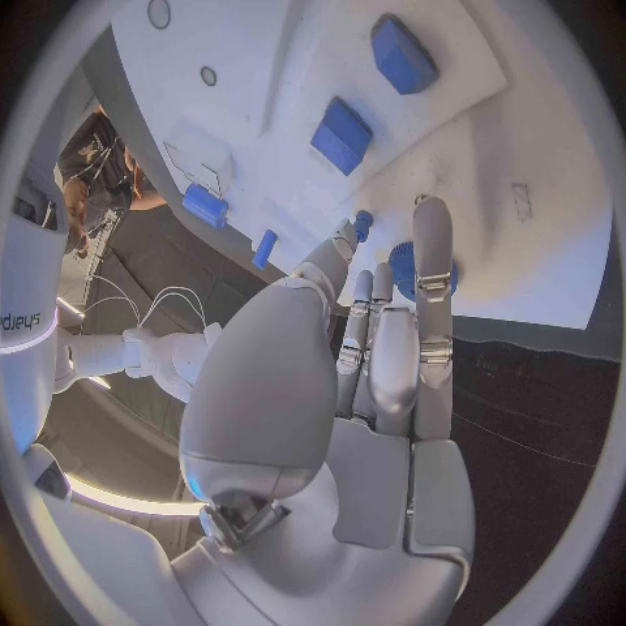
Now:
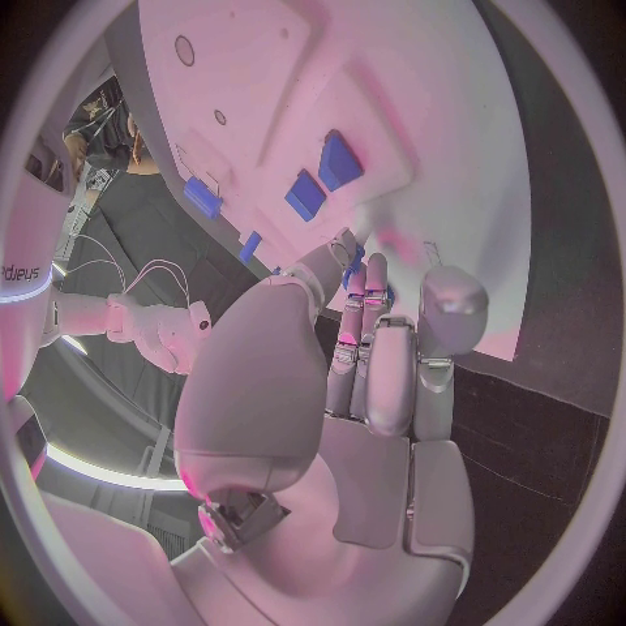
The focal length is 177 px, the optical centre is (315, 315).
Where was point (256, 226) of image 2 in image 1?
[269, 222]
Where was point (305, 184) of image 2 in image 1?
[341, 119]
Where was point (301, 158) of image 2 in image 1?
[332, 81]
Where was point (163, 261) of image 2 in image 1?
[175, 287]
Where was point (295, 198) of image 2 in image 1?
[329, 138]
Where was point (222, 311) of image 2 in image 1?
hidden
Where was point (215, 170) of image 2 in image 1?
[212, 158]
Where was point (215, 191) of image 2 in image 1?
[217, 190]
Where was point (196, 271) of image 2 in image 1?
[213, 295]
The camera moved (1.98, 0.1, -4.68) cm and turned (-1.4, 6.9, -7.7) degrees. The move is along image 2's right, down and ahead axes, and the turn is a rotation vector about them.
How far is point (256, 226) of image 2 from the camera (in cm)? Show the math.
Match in image 1: (269, 222)
Lens distortion: too large to triangulate
Depth by eye ≈ 22.6 cm
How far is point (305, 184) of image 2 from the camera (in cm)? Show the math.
Match in image 1: (341, 119)
Lens distortion: too large to triangulate
Depth by eye ≈ 10.5 cm
